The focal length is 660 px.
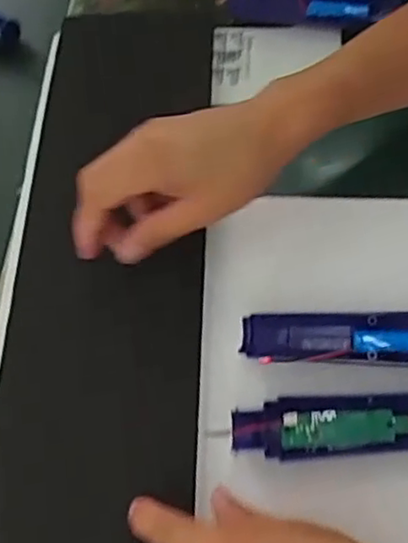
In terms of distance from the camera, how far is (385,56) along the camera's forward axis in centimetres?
38.2

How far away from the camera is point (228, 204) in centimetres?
40.2

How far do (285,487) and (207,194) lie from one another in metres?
0.184

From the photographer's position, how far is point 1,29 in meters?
0.602

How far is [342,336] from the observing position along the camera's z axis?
0.424m

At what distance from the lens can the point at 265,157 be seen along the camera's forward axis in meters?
0.397

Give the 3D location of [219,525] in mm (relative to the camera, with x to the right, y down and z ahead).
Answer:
(10, 130, 349)

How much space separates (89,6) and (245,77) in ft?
0.534

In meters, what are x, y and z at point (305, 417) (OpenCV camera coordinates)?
(0.064, 0.090, 0.407)

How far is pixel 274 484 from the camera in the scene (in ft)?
1.328

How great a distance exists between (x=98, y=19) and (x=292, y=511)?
428 millimetres

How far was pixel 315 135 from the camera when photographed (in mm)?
399

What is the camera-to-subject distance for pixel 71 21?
0.576m

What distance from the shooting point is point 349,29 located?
528mm

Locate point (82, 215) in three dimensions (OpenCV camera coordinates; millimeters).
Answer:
(-72, -35, 420)
